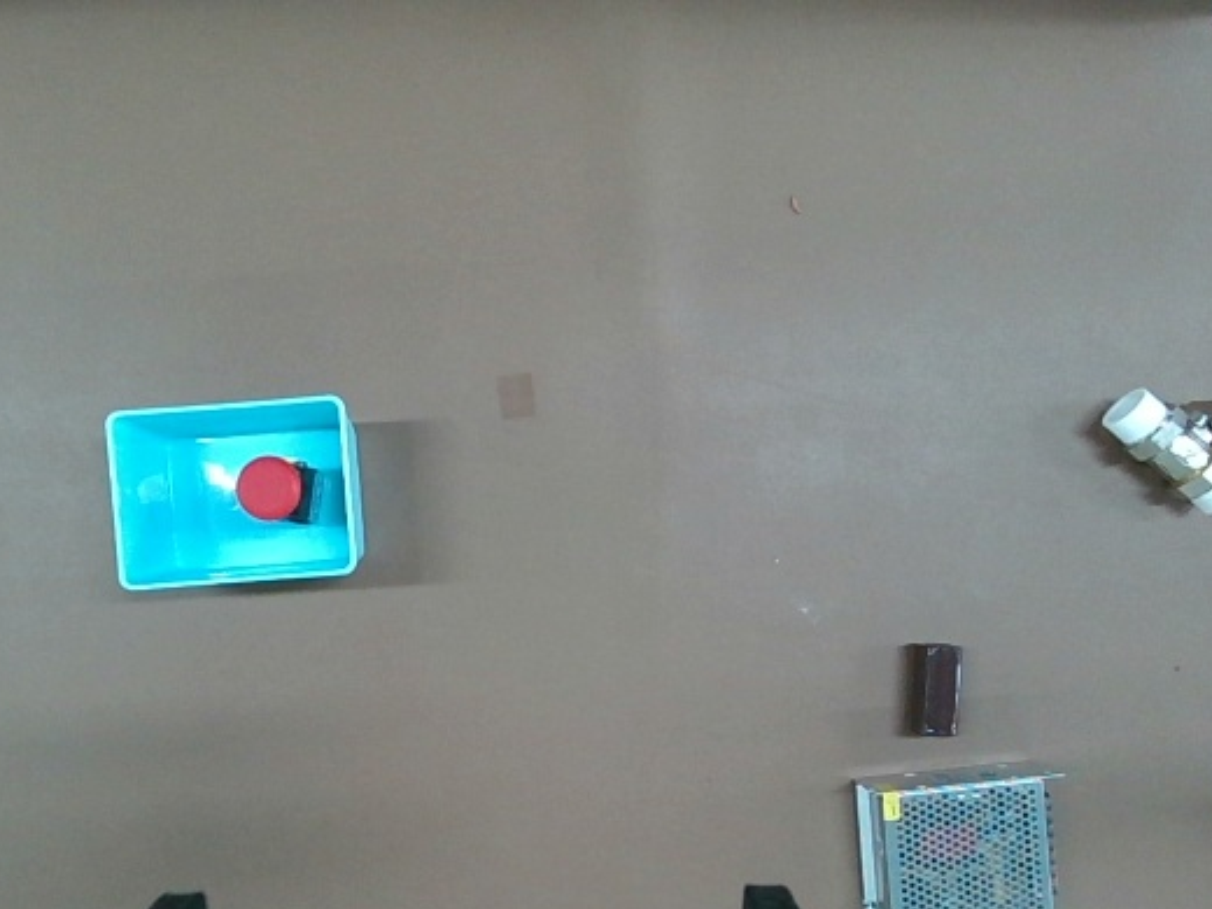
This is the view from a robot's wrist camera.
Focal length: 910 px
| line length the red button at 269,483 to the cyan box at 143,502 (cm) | 9.6 |
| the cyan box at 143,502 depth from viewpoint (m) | 0.569 |
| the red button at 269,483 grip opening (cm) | 4.0 |
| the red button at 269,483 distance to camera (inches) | 21.1 |
